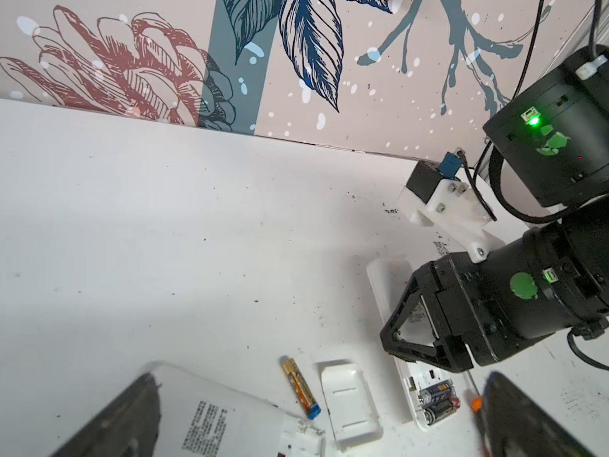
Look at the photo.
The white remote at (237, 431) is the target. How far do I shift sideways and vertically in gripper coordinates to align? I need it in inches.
Left: 2 in / down: 5 in
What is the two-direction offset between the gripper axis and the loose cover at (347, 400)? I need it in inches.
Right: 1 in / down: 7 in
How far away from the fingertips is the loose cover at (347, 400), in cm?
20 cm
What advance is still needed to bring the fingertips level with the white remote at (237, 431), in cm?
6 cm
